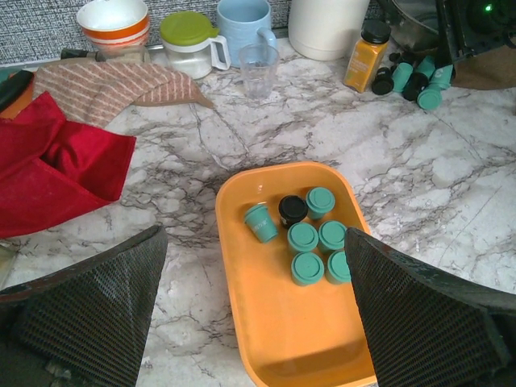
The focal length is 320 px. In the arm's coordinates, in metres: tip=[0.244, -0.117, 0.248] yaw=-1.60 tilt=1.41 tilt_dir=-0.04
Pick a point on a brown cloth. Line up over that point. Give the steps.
Brown cloth: at (92, 92)
Spot straight below the gripper: (244, 318)
Gap right in the picture ≈ -0.237 m
Gap up in the picture ≈ 0.317 m
Picture right, in the arm's axes = (cos(yaw), sin(yaw)) = (cos(-1.60), sin(-1.60)) = (-0.029, -1.000)
Picture up, in the arm's axes = (-sin(yaw), cos(yaw)) = (1.000, -0.029)
Move = gap right × picture right + gap up × picture up = -0.237 × (-0.029, -1.000) + 0.317 × (1.000, -0.029) = (0.324, 0.228) m
Goal = tip + move = (0.244, -0.117) + (0.324, 0.228) = (0.568, 0.111) m
Length of the move = √(0.324² + 0.228²) = 0.396 m
Lined up before the move (within 0.02 m)? 0.396 ≥ 0.02, so no
